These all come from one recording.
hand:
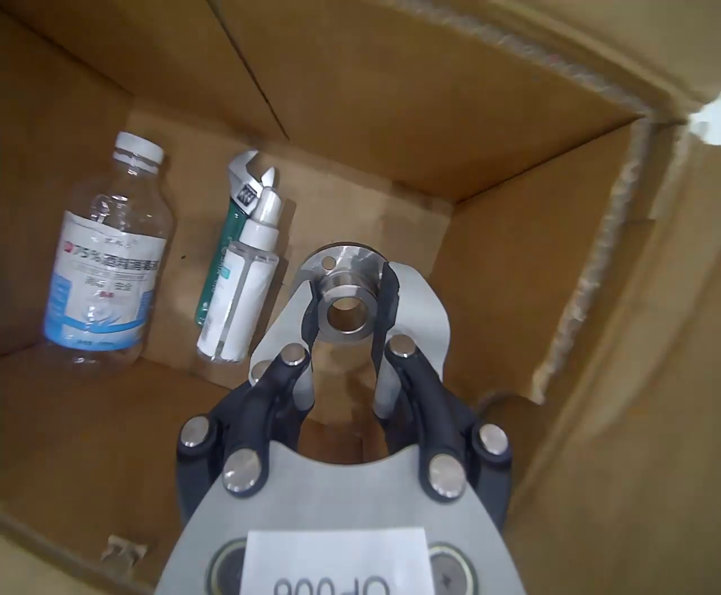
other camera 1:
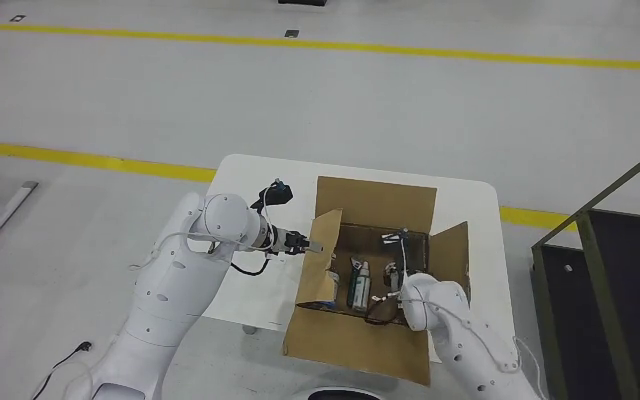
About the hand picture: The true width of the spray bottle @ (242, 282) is 38mm.
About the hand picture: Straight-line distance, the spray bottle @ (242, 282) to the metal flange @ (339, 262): 95mm.
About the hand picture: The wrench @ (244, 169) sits 210mm from the camera.
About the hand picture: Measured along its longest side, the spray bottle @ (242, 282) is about 139mm.
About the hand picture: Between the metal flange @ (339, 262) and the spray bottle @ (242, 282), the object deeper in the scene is the spray bottle.
